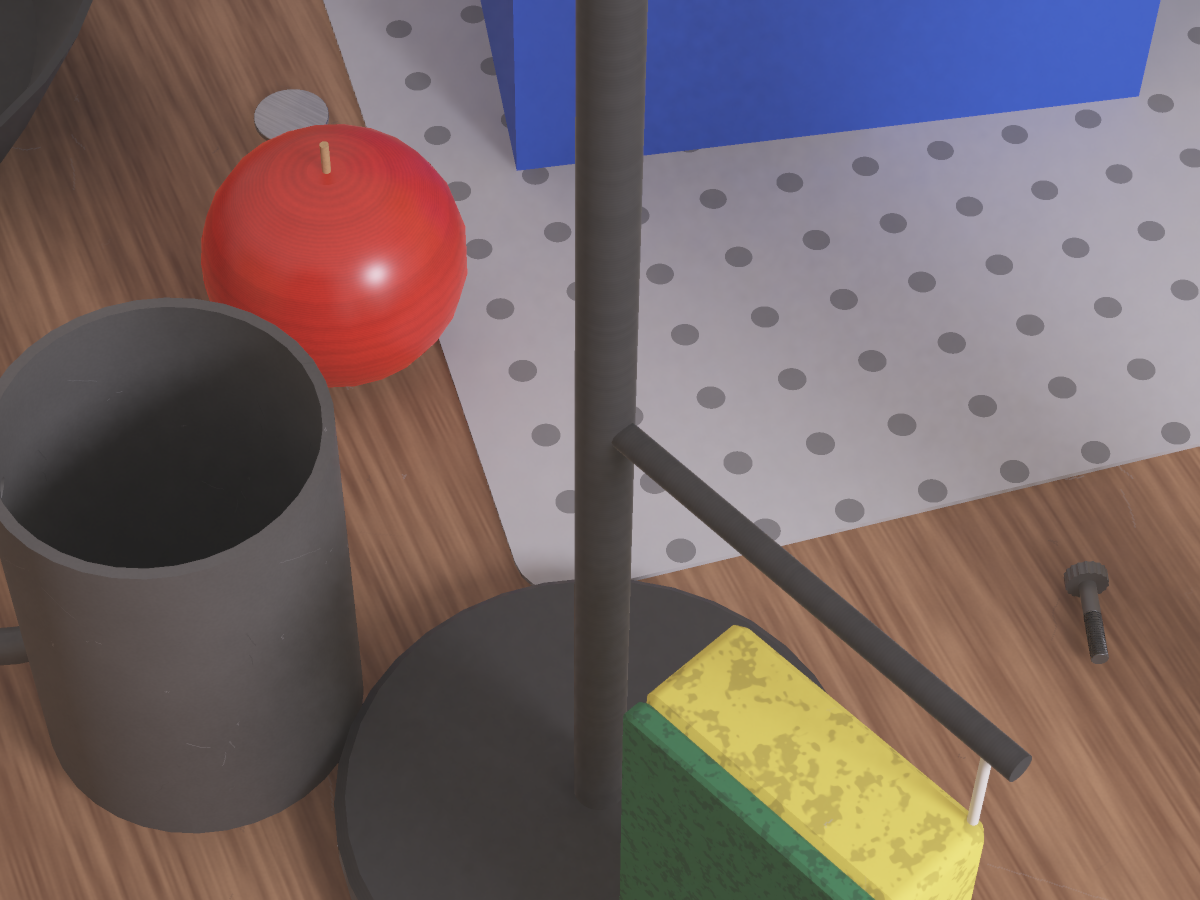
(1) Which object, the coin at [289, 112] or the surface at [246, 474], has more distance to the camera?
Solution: coin at [289, 112]
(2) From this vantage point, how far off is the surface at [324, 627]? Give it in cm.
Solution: 68.1
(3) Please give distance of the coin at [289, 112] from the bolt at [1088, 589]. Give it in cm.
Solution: 29.7
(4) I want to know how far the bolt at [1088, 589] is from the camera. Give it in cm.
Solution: 75.5
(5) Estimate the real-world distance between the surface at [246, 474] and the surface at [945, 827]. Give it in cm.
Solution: 24.1
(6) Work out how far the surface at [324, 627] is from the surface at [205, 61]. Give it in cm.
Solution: 27.4
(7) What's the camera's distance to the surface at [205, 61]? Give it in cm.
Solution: 89.0
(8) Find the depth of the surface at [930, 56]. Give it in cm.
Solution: 85.1
